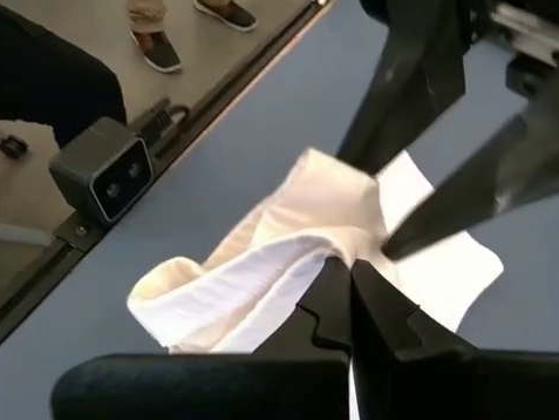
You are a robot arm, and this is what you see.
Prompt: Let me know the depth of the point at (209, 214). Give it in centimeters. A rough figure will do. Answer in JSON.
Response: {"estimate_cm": 27}

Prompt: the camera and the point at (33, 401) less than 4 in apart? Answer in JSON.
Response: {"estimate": false}

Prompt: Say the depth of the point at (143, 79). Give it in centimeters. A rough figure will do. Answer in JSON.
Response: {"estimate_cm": 137}

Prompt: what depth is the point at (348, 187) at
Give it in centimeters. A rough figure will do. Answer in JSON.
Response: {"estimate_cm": 12}

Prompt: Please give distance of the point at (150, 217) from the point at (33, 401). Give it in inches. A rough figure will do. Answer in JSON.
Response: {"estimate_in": 5}

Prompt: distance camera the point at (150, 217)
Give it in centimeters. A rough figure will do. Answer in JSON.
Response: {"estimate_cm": 26}

